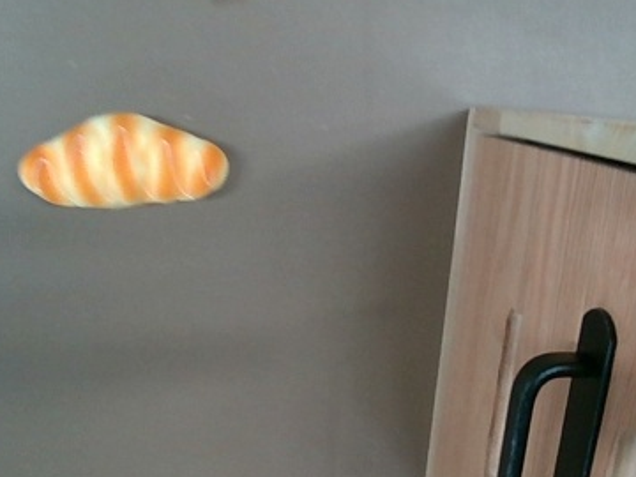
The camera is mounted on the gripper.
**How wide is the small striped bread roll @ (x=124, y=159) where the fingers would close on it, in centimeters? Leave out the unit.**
6.2

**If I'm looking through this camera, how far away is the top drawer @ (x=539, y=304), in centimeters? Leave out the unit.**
35.7

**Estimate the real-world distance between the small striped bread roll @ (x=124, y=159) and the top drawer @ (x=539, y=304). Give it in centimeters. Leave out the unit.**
28.7

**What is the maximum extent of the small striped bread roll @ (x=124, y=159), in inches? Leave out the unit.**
5.3

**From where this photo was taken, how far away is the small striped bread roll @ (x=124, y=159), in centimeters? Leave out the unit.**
45.2

